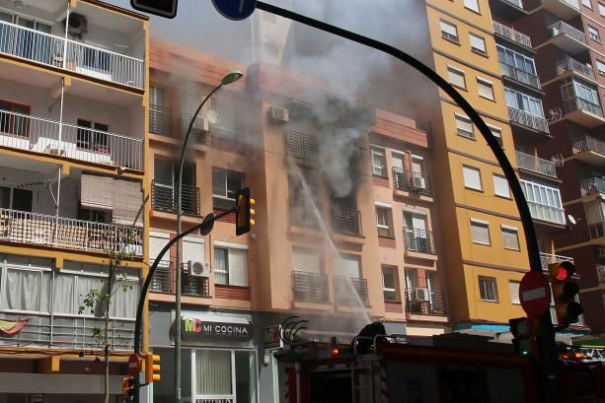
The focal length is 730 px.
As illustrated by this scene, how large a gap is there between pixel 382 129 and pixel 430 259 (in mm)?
5910

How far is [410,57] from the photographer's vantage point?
389 inches

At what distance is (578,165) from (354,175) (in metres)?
20.1

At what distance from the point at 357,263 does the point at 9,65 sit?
14.7 metres

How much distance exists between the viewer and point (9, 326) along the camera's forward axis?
1874cm

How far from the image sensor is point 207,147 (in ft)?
84.5

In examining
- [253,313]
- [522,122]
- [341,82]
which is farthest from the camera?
[522,122]

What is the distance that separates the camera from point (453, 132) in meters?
34.6

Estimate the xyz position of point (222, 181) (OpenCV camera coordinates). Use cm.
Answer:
(-288, -71, 2614)

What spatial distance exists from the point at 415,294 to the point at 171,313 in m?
11.4

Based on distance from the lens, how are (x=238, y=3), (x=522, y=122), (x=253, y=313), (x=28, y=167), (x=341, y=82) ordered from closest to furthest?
1. (x=238, y=3)
2. (x=28, y=167)
3. (x=253, y=313)
4. (x=341, y=82)
5. (x=522, y=122)

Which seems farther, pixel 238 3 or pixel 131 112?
pixel 131 112

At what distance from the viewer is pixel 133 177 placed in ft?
74.9

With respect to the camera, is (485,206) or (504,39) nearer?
(485,206)

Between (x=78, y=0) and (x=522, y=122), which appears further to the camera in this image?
(x=522, y=122)

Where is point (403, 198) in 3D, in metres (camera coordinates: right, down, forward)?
(4.24, -0.14, 31.63)

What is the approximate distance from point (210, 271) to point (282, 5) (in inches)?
550

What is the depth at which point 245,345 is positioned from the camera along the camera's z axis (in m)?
24.6

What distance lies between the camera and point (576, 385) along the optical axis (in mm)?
14049

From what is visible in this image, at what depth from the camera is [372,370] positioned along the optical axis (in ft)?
34.0

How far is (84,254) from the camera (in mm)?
20647

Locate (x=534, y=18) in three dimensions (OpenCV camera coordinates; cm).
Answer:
(1480, -1179, 4791)

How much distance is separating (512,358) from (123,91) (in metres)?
15.7
